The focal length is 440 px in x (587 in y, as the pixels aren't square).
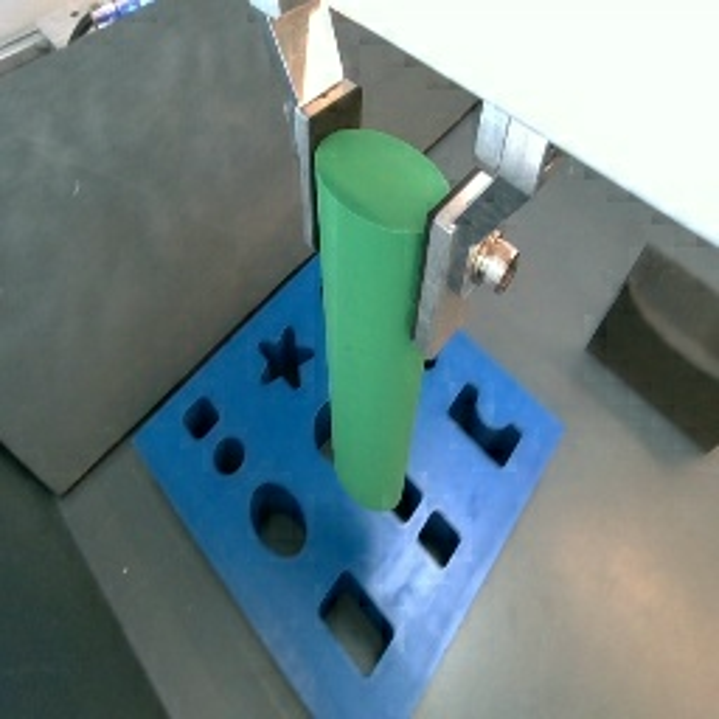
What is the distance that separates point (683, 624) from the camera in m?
0.322

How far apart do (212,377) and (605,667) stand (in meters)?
0.328

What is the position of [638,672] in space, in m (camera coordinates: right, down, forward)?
(0.204, 0.165, 0.308)

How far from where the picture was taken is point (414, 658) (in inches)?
10.32

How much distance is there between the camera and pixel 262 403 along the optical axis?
33.2 cm

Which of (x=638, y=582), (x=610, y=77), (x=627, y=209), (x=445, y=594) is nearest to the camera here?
(x=610, y=77)

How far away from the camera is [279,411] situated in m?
0.329

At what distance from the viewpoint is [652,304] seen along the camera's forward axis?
43.9cm

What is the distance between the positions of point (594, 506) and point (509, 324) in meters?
0.146

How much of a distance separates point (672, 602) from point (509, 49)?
37.9 cm

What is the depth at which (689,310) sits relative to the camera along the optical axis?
425 millimetres

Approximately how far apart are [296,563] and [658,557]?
28.4 centimetres

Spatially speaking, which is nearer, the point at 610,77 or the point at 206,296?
the point at 610,77

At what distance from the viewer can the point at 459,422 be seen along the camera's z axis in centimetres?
36.9

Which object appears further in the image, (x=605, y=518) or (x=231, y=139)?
(x=231, y=139)

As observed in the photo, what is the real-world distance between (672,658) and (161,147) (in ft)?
1.605

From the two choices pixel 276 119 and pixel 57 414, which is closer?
pixel 57 414

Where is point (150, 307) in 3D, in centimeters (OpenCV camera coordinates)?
(-16.8, -3.5, 36.7)

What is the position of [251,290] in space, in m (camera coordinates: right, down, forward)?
(-0.095, -0.051, 0.419)

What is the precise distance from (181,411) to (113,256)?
0.113m

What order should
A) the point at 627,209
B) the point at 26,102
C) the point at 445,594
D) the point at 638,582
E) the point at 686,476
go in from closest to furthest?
the point at 445,594, the point at 26,102, the point at 638,582, the point at 686,476, the point at 627,209

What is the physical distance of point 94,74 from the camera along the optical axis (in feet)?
1.094

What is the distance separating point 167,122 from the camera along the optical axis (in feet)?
1.194
